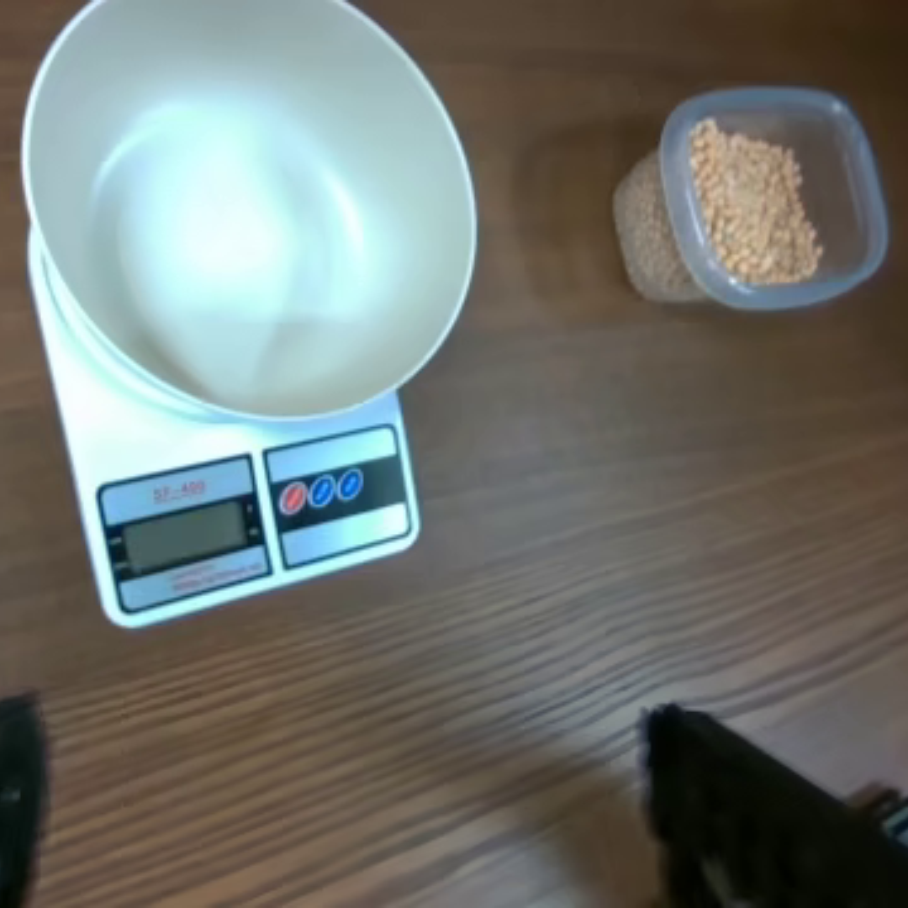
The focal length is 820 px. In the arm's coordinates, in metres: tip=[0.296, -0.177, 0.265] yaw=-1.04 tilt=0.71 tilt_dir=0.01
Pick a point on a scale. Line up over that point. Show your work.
Scale: at (258, 505)
Going straight down, the gripper lands at: (109, 621)
Offset right in the picture ≈ 0.061 m
Offset up in the picture ≈ 0.050 m
Picture right, in the arm's axes = (cos(yaw), sin(yaw)) = (cos(-1.04), sin(-1.04)) = (0.506, -0.862)
Picture up, in the arm's axes = (-sin(yaw), cos(yaw)) = (0.862, 0.506)
Move = offset right × picture right + offset up × picture up = 0.061 × (0.506, -0.862) + 0.050 × (0.862, 0.506) = (0.074, -0.027) m
Target = tip + move = (0.296, -0.177) + (0.074, -0.027) = (0.370, -0.204) m
Distance to move = √(0.074² + (-0.027)²) = 0.079 m
Lined up before the move (within 0.02 m)? 0.079 ≥ 0.02, so no
